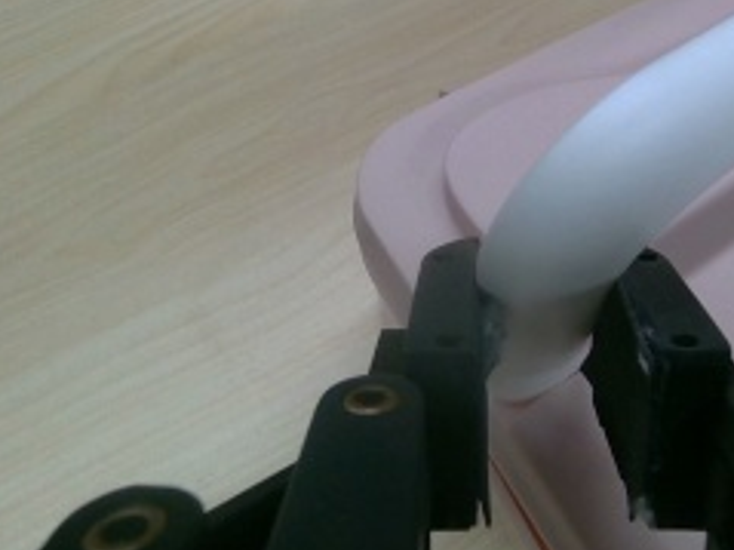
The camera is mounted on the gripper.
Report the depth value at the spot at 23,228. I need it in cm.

32.4 cm

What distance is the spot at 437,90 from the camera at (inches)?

13.1 in

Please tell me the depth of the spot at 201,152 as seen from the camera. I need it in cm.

33.0 cm

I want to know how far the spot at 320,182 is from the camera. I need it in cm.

32.5 cm

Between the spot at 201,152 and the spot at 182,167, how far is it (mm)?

11 mm

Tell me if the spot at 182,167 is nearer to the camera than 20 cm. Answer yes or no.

no

